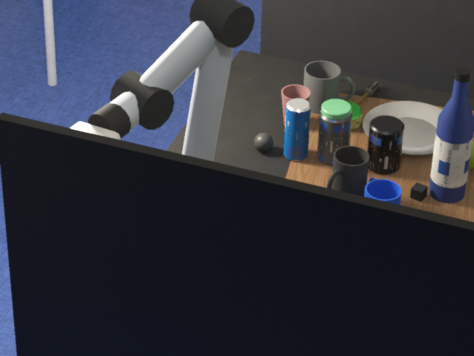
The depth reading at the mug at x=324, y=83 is 3.24 m.
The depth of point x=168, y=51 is 2.62 m.
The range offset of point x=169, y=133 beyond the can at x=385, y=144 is 1.25 m.
